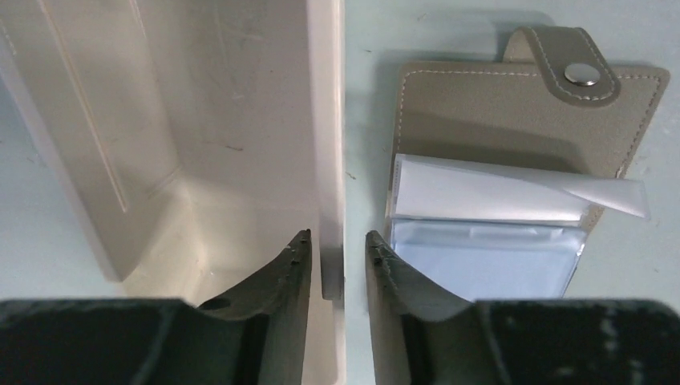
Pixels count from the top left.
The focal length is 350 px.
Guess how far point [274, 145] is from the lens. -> 6.5 in
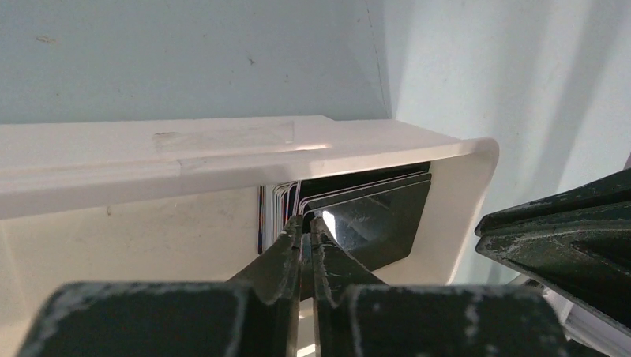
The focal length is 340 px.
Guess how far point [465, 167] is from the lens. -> 6.8 in
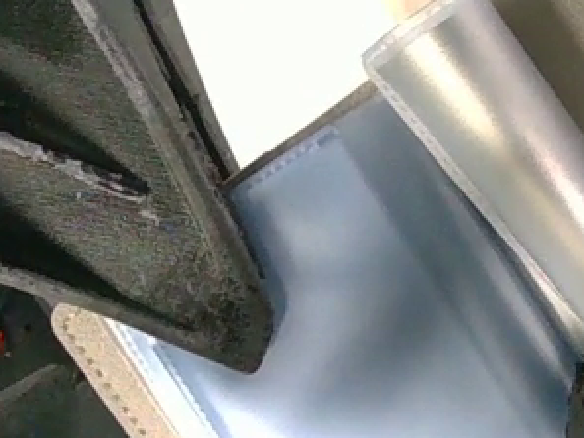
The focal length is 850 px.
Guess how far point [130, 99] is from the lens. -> 5.7 in
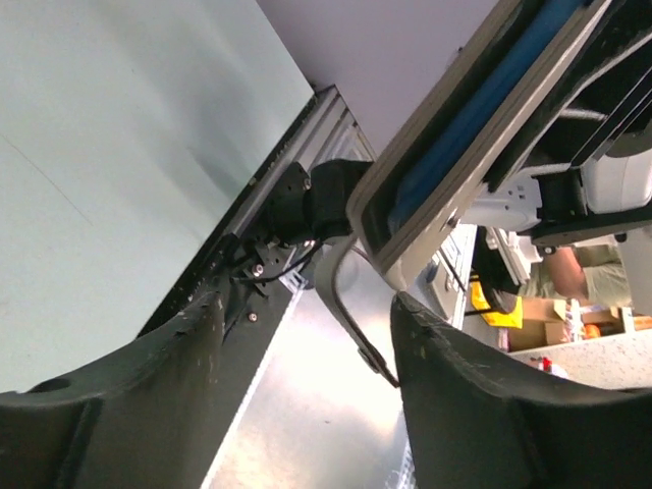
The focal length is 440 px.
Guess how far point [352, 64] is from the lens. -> 28.0 in
